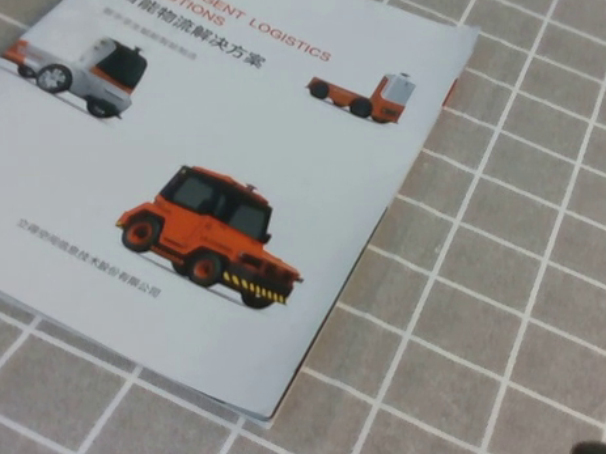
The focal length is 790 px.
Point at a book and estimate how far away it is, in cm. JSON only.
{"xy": [170, 172], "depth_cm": 39.1}
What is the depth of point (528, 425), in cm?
35.1
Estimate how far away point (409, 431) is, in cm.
33.8
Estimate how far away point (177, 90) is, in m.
0.42
